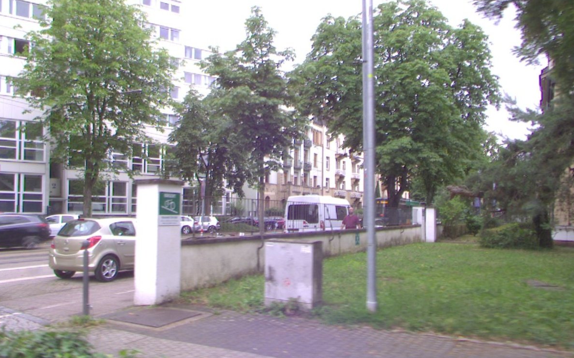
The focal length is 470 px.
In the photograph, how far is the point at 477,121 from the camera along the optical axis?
3368 centimetres

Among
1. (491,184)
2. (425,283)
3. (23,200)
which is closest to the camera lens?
(425,283)

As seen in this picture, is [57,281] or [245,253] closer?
[245,253]

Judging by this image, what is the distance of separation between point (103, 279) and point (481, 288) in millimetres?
7948

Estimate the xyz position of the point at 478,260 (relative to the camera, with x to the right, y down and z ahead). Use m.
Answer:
(5.53, 2.26, 13.76)

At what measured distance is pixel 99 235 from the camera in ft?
35.1

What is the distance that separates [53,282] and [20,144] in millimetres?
27811

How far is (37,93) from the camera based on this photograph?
30501 millimetres

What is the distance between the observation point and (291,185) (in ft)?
209

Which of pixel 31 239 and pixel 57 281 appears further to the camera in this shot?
pixel 31 239

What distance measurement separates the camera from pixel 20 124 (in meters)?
34.1

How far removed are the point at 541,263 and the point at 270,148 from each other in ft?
33.1

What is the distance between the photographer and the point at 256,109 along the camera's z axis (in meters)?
19.9

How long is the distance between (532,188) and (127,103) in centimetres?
2365

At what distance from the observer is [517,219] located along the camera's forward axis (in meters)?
17.0

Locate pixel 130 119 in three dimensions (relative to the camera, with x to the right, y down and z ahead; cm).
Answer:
(-1007, -369, 3028)

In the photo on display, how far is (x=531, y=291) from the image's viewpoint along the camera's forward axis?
8.37 metres

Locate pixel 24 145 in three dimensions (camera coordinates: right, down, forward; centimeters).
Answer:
(-1927, -238, 3411)

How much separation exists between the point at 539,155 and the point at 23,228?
63.3 ft

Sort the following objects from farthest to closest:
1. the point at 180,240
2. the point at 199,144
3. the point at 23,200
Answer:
the point at 199,144 > the point at 23,200 > the point at 180,240

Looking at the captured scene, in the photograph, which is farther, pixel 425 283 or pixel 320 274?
pixel 425 283

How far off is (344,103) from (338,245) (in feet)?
62.9

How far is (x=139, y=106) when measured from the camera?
29.6 metres
